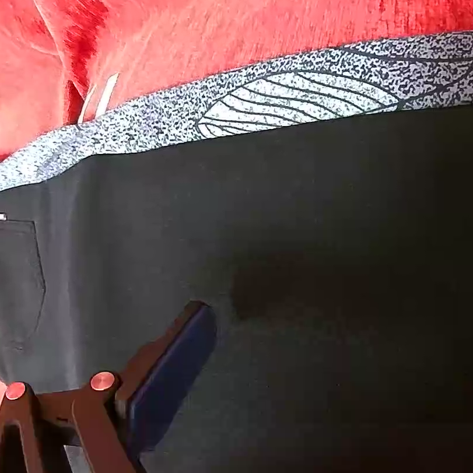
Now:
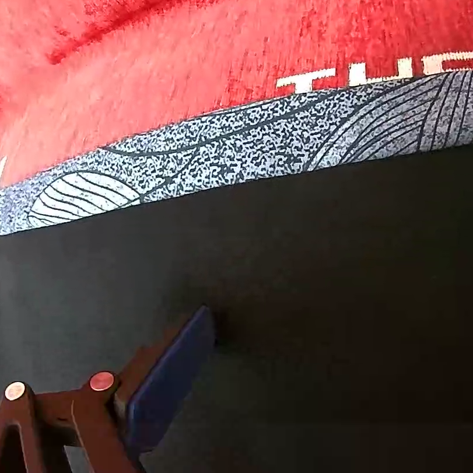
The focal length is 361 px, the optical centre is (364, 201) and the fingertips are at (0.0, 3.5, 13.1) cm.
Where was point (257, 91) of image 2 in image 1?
out of view
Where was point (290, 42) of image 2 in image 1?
out of view
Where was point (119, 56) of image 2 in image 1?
out of view
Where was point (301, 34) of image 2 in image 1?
out of view
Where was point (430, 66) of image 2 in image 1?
out of view
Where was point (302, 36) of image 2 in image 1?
out of view
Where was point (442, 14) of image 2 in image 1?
out of view
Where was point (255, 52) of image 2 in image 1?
out of view
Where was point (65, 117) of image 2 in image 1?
[215, 27]
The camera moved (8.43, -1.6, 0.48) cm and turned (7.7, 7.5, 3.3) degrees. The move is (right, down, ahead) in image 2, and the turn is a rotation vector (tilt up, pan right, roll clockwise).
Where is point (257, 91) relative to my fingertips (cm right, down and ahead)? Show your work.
Same point in image 1: out of view, so can't triangulate
Depth by eye: about 16.2 cm
Right of the camera: about -5.1 cm
Down from the camera: about -5.3 cm
Offset = (right, down, depth) - fingertips = (-5.1, -5.3, 16.2) - (0.0, 3.5, 13.1) = (-5.1, -8.8, 3.1) cm
Between the fingers? no
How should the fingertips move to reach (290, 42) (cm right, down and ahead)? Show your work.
Same point in image 1: out of view, so can't triangulate
Depth by eye: about 17.2 cm
Right of the camera: about -3.9 cm
Down from the camera: about -8.3 cm
Offset = (right, down, depth) - fingertips = (-3.9, -8.3, 17.2) - (0.0, 3.5, 13.1) = (-3.9, -11.8, 4.1) cm
Between the fingers? no
